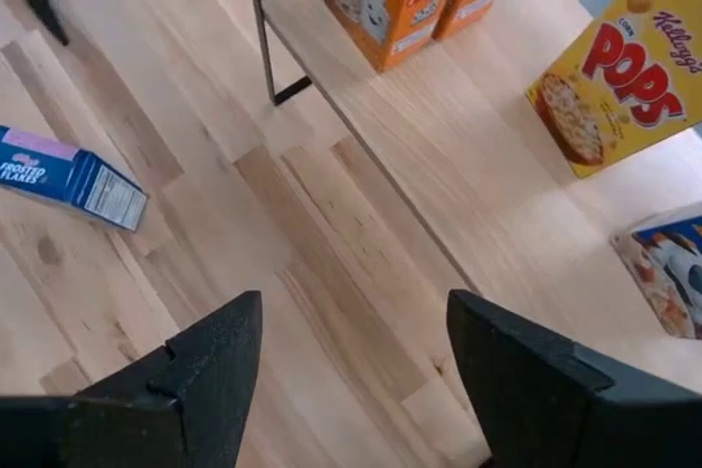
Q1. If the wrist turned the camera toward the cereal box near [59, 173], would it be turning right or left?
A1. left

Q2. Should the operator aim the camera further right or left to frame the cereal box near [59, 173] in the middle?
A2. left

